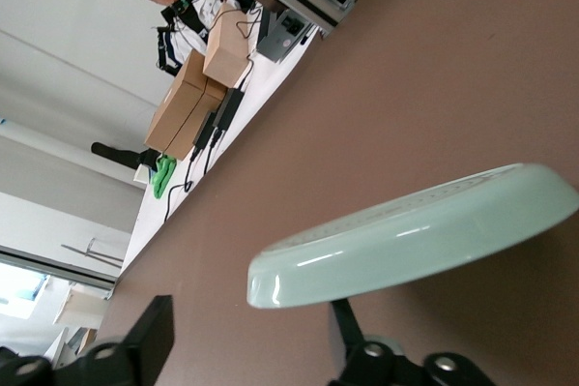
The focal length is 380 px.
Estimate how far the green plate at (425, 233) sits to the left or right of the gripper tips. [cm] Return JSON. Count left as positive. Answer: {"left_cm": -6.5}
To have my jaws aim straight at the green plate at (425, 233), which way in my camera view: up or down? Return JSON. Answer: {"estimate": "up"}
